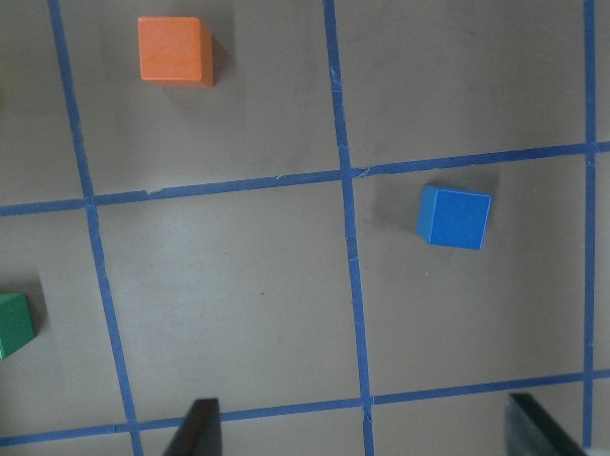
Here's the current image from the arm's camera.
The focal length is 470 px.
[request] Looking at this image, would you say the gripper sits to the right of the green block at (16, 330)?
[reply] Yes
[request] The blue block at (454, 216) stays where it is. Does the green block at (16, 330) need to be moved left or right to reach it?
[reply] Right
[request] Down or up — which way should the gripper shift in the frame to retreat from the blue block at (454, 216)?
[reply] Down
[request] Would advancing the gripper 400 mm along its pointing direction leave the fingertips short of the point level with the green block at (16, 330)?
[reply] No
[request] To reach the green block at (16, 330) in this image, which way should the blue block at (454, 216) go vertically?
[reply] Down
